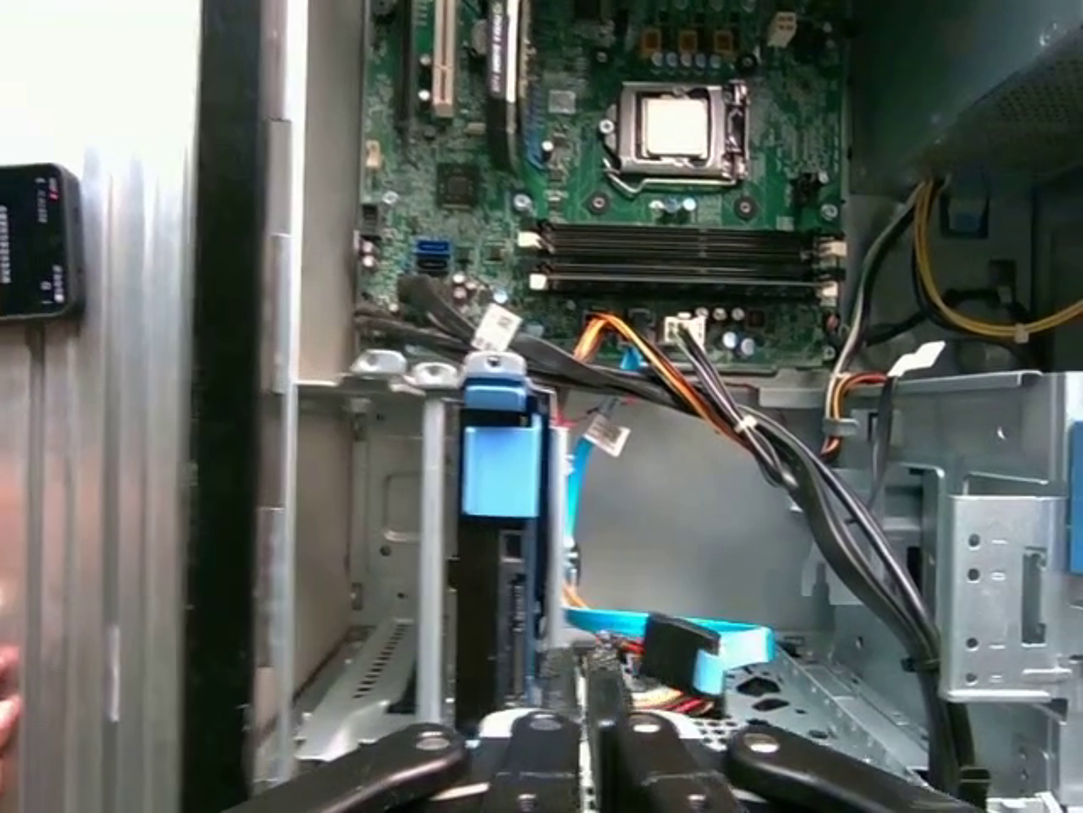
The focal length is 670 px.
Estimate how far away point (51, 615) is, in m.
0.351
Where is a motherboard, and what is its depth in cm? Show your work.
Location: (572, 160)
Opposite edges: (363, 182), (844, 186)
Size in pixels = √((844 - 363)² + (186 - 182)²) = 481 px
Physical size ≈ 24.5 cm
Depth = focal length · physical size / size in pixels = 670 · 24.5 / 481 = 34.1 cm
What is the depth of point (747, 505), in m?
0.358
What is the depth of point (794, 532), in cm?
35.8
